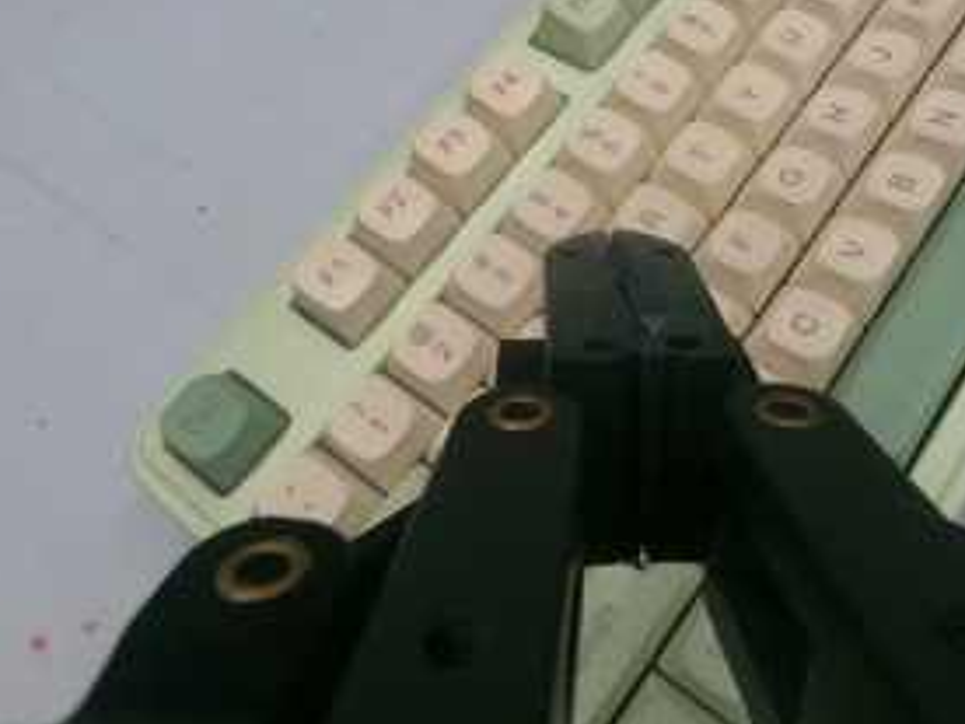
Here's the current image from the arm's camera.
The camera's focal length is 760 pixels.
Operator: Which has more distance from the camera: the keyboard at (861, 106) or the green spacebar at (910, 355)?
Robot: The keyboard is the more distant one.
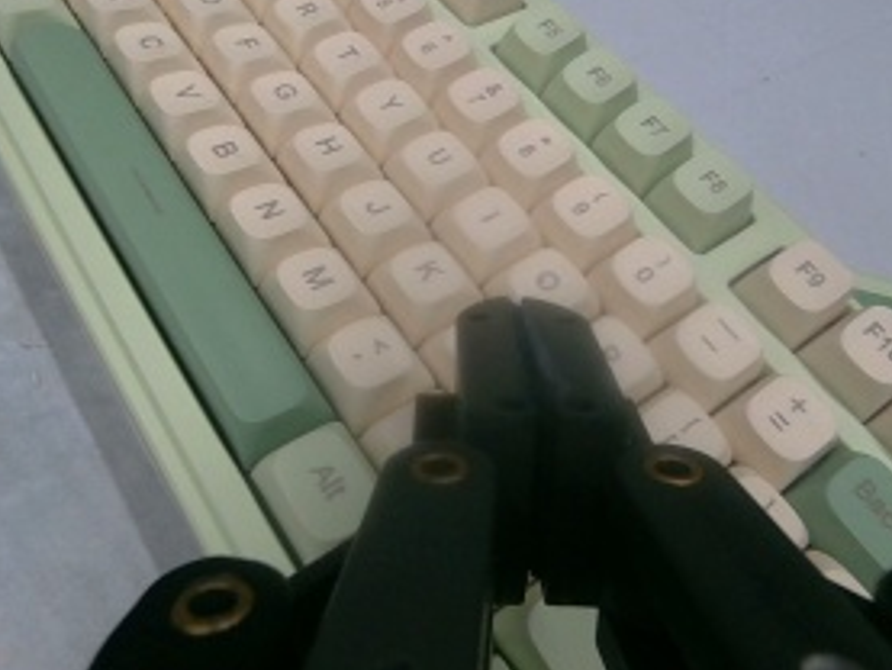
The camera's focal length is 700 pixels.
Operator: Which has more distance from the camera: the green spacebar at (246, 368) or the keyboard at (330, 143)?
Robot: The keyboard is the more distant one.
